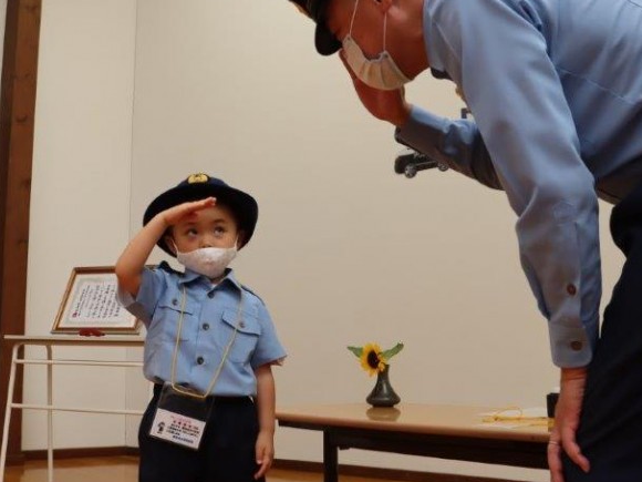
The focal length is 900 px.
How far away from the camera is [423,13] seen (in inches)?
41.8

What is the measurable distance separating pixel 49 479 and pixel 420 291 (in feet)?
6.49

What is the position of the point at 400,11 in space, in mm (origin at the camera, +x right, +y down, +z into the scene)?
(99, -288, 1128)

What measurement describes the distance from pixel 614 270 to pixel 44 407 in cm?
250

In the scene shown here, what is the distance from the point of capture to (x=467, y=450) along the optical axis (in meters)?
2.30

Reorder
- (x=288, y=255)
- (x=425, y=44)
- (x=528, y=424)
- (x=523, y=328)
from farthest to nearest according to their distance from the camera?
1. (x=288, y=255)
2. (x=523, y=328)
3. (x=528, y=424)
4. (x=425, y=44)

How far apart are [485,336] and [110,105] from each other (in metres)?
2.82

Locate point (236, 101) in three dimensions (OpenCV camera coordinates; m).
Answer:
(-0.50, -0.83, 5.30)

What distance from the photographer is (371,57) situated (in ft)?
3.90

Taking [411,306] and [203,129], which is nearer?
[411,306]

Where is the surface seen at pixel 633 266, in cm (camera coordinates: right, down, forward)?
(31, 2, 93)

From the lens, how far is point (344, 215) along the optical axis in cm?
483

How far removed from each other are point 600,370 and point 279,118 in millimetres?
4315

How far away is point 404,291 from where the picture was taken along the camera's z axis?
180 inches

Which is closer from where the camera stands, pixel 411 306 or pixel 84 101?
pixel 411 306

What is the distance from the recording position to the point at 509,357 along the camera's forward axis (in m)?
4.17

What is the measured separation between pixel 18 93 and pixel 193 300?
11.3 feet

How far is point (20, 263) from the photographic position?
5027 mm

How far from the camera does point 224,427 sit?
204cm

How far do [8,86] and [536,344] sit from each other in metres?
3.27

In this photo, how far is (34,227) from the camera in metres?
5.23

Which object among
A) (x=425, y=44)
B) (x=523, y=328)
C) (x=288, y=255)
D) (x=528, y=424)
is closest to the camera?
(x=425, y=44)
